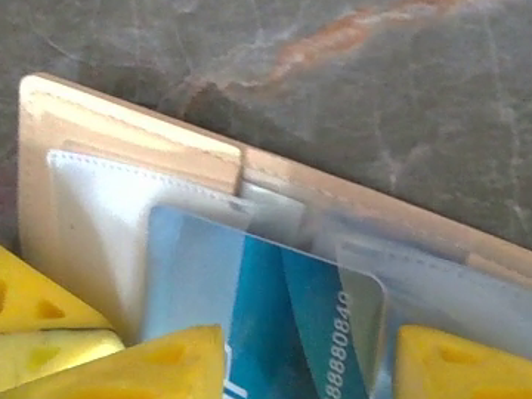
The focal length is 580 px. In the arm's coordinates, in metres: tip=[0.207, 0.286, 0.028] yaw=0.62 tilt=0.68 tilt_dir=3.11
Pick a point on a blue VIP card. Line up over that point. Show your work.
Blue VIP card: pixel (299, 316)
Spot straight below the gripper: (324, 344)
Error right in the picture: about -0.004 m
Error up in the picture: about 0.004 m
Picture right, in the arm's axes = (cos(yaw), sin(yaw)) = (cos(0.62), sin(0.62)) = (0.814, 0.581)
Picture up, in the arm's axes = (-sin(yaw), cos(yaw)) = (-0.581, 0.814)
Move = error right * picture right + error up * picture up = -0.004 * (0.814, 0.581) + 0.004 * (-0.581, 0.814) = (-0.006, 0.001) m
New position = tip + move = (0.207, 0.286) + (-0.006, 0.001) = (0.201, 0.287) m
Length of the move = sqrt((-0.006)^2 + 0.001^2) = 0.006 m
Already lined up (within 0.02 m)? 0.006 < 0.02, so yes
